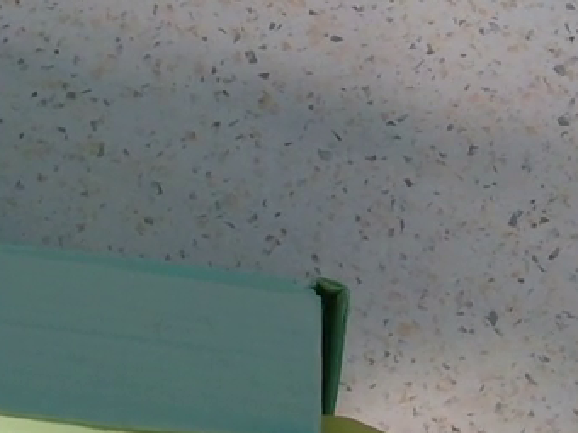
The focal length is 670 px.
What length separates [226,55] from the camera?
0.216 m

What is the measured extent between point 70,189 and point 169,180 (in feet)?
0.101

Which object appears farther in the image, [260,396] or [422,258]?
[422,258]

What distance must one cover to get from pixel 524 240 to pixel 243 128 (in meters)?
0.095

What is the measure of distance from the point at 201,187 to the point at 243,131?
0.022 metres

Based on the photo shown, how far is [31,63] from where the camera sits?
216 millimetres

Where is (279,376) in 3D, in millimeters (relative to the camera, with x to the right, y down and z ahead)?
(-1, 20, 83)

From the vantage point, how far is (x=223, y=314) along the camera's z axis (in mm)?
93

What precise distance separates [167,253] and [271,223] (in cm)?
3.3

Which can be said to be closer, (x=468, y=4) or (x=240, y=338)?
(x=240, y=338)

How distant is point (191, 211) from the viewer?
208mm

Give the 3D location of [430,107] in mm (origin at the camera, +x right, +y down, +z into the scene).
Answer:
(46, -35, 212)

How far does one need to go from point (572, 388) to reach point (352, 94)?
113 millimetres

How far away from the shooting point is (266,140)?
0.211 metres

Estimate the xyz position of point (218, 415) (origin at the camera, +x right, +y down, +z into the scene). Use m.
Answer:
(-0.008, 0.023, 0.077)

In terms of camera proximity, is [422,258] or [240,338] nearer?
[240,338]

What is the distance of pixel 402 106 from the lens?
213mm

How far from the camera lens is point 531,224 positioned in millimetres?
206

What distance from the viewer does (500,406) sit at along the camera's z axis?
197 mm

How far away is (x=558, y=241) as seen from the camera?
8.07 inches
